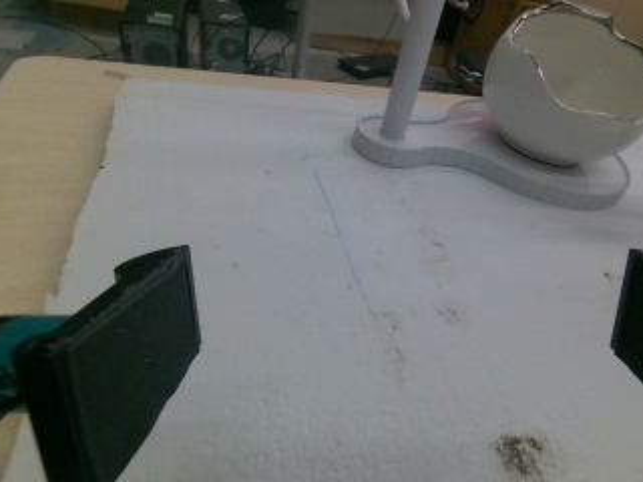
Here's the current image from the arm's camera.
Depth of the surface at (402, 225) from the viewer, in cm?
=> around 27.2 cm
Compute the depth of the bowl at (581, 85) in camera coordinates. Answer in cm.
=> around 37.0 cm
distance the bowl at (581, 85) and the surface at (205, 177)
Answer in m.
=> around 0.334 m
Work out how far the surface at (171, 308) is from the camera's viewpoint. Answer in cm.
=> around 7.9 cm
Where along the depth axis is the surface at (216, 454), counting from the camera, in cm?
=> around 15.7 cm
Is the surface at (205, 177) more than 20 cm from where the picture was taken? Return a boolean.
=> true
